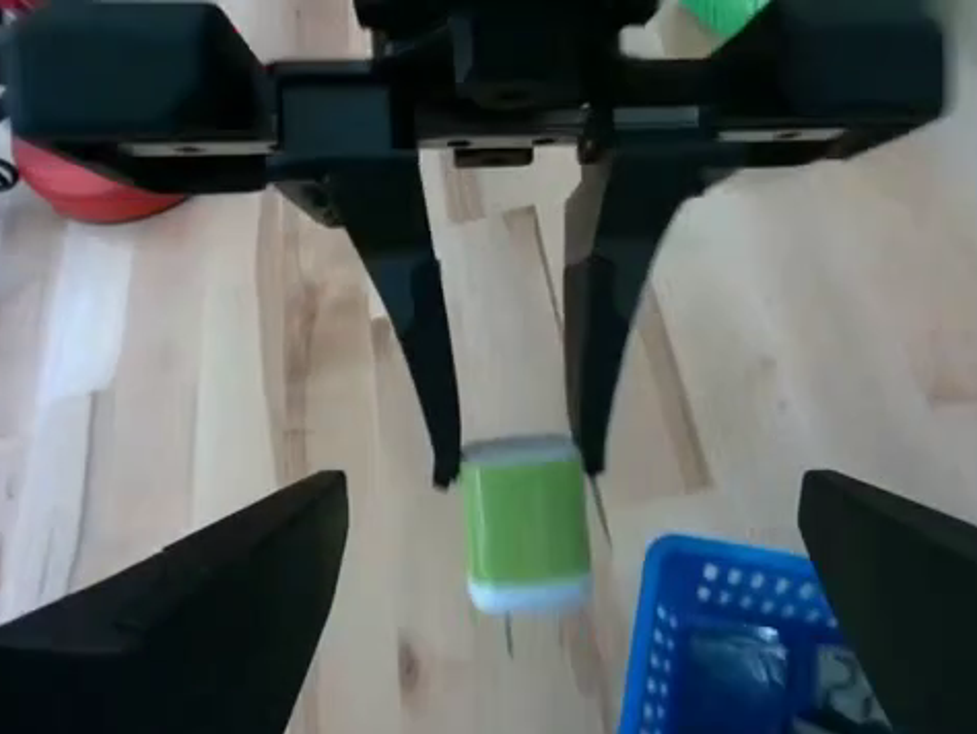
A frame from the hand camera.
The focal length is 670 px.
Q: In order to align with the blue tray seen at column 716, row 584, should the arm translate left or right?
[A] right [B] left
A: A
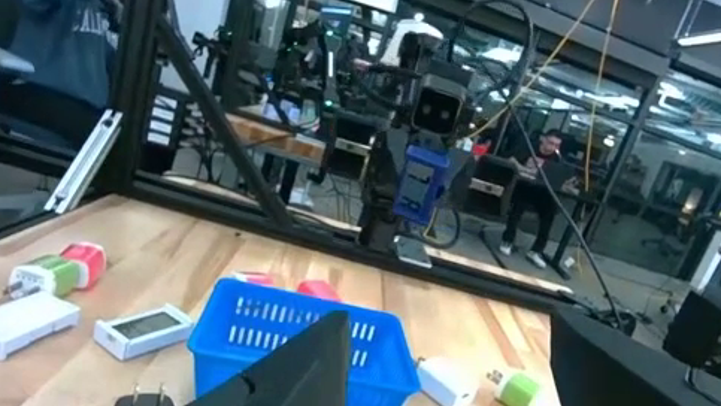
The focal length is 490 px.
Q: In order to align with the blue basket seen at column 256, row 315, should the arm translate left or right?
[A] left [B] right
A: A
